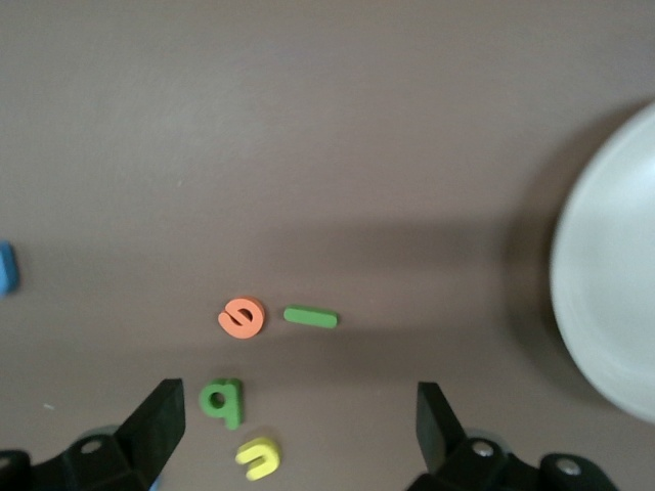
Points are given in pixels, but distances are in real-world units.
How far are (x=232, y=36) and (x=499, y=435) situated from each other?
0.30 m

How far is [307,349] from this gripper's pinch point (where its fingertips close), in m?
0.09

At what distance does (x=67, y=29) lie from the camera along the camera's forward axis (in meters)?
0.22

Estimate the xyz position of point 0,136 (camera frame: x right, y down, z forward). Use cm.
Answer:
(-19.3, -6.5, 23.0)

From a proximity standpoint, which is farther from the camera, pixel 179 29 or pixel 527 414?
pixel 527 414

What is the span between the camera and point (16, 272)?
0.797ft

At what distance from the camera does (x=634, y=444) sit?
262mm

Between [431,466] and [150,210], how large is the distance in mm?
201

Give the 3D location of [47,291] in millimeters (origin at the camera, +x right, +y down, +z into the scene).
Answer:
(-177, 28, 246)

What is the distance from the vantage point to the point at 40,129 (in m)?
0.23

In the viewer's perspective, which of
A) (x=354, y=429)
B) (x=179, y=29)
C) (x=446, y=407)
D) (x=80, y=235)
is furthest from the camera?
(x=354, y=429)

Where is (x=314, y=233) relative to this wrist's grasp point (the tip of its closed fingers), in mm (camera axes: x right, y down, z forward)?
(2, -68, 75)

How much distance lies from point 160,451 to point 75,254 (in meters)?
0.17

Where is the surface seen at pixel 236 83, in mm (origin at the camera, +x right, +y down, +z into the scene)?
(-53, -93, 224)

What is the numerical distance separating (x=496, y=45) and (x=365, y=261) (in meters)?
0.14

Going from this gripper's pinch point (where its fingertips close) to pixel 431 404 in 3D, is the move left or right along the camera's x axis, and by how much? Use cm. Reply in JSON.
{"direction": "right", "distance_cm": 4.4}

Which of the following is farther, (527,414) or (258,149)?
(527,414)

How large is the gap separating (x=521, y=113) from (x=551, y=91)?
20 mm

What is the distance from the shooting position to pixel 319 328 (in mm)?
250

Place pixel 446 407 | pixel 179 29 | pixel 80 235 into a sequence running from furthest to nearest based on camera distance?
pixel 80 235
pixel 179 29
pixel 446 407

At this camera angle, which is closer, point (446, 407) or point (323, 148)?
point (446, 407)

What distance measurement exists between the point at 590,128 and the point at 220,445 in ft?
1.00

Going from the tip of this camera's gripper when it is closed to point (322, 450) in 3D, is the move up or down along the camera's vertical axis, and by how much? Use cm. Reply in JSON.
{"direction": "down", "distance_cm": 7.7}

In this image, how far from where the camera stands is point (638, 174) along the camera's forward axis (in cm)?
22.5

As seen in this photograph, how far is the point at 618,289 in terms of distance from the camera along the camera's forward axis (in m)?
0.24

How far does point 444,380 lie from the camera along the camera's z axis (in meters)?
0.26

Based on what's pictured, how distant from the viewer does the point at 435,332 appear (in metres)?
0.25
